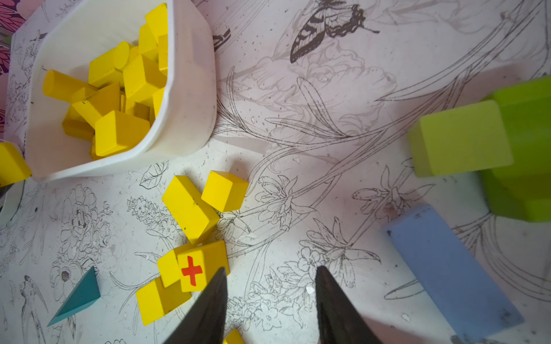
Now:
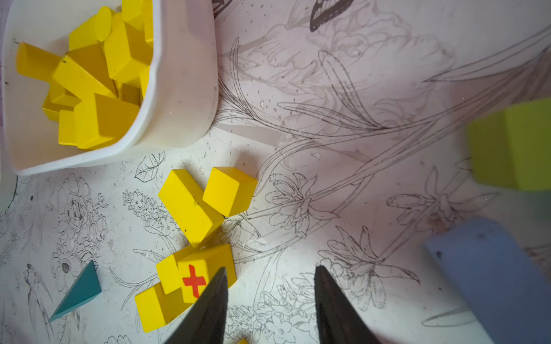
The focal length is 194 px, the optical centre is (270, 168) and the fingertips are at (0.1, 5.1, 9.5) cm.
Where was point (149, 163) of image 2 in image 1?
[153, 171]
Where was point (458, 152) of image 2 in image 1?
[403, 154]
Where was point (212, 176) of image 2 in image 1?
[210, 178]
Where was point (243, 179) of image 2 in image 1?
[236, 180]
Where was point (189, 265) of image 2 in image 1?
[187, 256]
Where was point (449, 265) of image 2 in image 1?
[401, 243]
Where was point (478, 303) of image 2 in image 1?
[424, 274]
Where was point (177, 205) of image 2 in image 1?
[178, 206]
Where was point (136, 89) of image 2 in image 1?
[147, 107]
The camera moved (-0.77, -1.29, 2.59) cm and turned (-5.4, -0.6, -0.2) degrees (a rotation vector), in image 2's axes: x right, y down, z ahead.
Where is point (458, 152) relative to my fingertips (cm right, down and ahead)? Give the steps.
Same point in image 1: (403, 154)
Lens distortion: small
Corrected for the turn = (403, 154) rotated by (5.4, 0.6, 0.2) degrees = (408, 136)
Disparity in x = 408 - 458 = -50 px
Pixels from centre = 408 - 270 = 138 px
Depth = (focal length · move right - pixels from centre · move ahead) / disparity = (194 · (-0.77) - 138 · 2.59) / (-50) = (-149.38 - 357.42) / (-50) = -506.8 / (-50) = 10.1 cm
Right of the camera = (x - centre x) · depth / focal length = (458 - 270) · 10.1 / 194 = 9.8 cm
Down from the camera = (y - centre y) · depth / focal length = (152 - 168) · 10.1 / 194 = -0.8 cm
Offset = (right, down, depth) - fingertips = (9.8, -0.8, 10.1) - (0.1, 5.1, 9.5) = (9.7, -5.9, 0.6) cm
Would closing now pinch that exact spot? no
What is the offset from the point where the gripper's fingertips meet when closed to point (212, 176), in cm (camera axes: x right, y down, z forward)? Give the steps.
Same point in image 1: (210, 178)
Lens distortion: small
Corrected for the turn = (210, 178) rotated by (5.4, 0.6, 0.2) degrees = (212, 159)
Disparity in y = 159 - 176 = -17 px
Pixels from centre = 159 - 168 = -9 px
Depth = (focal length · move down - pixels from centre · move ahead) / disparity = (194 · (-1.29) - (-9) · 2.59) / (-17) = (-250.26 - (-23.31)) / (-17) = -226.95 / (-17) = 13.3 cm
Right of the camera = (x - centre x) · depth / focal length = (212 - 270) · 13.3 / 194 = -4.0 cm
Down from the camera = (y - centre y) · depth / focal length = (176 - 168) · 13.3 / 194 = 0.5 cm
Offset = (right, down, depth) - fingertips = (-4.0, 0.5, 13.3) - (0.1, 5.1, 9.5) = (-4.1, -4.6, 3.8) cm
Would closing now pinch that exact spot? no
